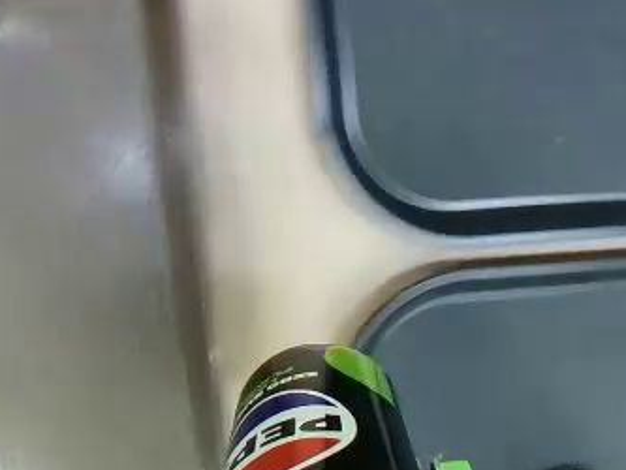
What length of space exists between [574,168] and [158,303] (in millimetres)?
193

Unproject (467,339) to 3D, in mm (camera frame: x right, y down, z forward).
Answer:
(71, 46, 301)

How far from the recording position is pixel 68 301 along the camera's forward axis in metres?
0.28

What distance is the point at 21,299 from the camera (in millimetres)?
279

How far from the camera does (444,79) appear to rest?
277mm

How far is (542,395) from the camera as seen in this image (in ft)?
1.02

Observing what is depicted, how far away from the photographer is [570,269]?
0.978 ft

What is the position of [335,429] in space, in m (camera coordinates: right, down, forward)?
(0.005, 0.038, 0.130)

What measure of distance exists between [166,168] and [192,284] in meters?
0.05

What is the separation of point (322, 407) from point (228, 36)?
0.18m

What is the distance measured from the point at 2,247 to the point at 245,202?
0.353 feet

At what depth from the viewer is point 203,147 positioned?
27.7 centimetres

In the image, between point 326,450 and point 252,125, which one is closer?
point 326,450

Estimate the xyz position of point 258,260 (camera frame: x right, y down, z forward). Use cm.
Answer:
(-2.3, 1.1, 28.8)

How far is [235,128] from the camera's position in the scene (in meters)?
0.28

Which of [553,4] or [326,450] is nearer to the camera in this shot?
[326,450]

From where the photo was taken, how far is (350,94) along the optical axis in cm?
27.5

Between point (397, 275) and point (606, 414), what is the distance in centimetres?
13.6

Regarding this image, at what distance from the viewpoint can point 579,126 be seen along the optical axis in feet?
0.94

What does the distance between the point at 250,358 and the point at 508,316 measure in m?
0.12
